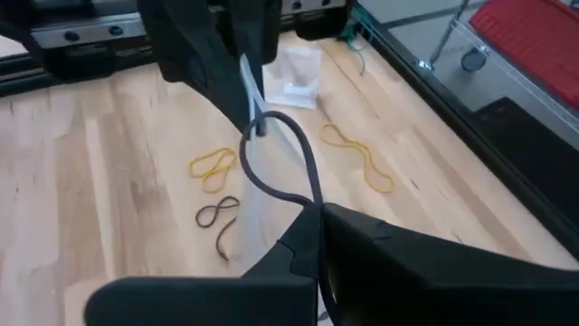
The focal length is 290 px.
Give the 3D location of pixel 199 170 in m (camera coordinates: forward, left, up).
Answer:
(0.412, 0.129, -0.009)

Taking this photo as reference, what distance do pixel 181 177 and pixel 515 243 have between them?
459 mm

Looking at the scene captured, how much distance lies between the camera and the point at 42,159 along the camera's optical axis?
0.405 metres

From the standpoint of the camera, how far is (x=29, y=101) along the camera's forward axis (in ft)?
1.510

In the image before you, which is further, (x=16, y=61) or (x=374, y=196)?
(x=16, y=61)

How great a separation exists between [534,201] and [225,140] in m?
0.451

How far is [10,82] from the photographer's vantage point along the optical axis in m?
0.457

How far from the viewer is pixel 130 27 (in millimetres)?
151

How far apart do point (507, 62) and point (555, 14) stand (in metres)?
0.195

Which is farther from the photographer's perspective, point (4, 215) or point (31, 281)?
point (4, 215)

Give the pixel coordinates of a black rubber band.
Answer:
(285,158)

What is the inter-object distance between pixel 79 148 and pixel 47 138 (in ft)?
0.176

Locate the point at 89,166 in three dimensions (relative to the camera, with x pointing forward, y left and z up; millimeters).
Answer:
(405, 282, -3)

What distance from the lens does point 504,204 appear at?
41.7 cm

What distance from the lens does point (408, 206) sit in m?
0.404

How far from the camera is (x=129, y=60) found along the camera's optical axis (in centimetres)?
50.9

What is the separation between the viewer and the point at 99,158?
1.354 ft

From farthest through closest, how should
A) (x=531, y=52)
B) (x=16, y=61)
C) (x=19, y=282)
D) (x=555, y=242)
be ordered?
(x=531, y=52) → (x=16, y=61) → (x=555, y=242) → (x=19, y=282)
